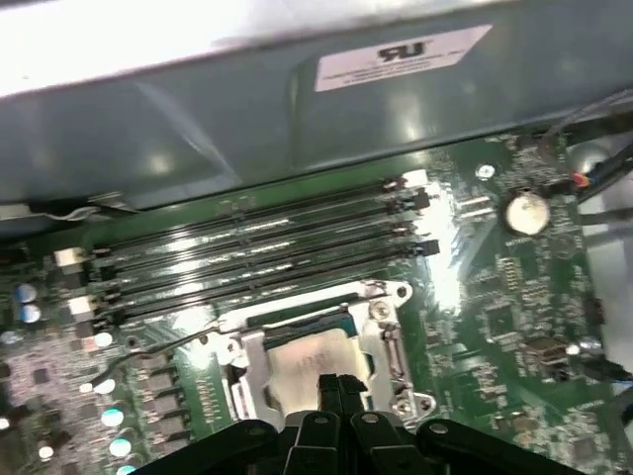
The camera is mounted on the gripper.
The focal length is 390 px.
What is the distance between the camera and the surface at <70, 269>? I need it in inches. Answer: Approximately 6 inches
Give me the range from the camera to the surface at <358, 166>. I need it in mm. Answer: Approximately 181 millimeters
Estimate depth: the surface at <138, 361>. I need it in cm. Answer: Approximately 18 centimeters
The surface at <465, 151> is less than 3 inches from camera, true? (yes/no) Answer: No
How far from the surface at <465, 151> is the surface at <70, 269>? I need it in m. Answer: Approximately 0.18 meters
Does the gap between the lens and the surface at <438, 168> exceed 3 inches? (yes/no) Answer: Yes
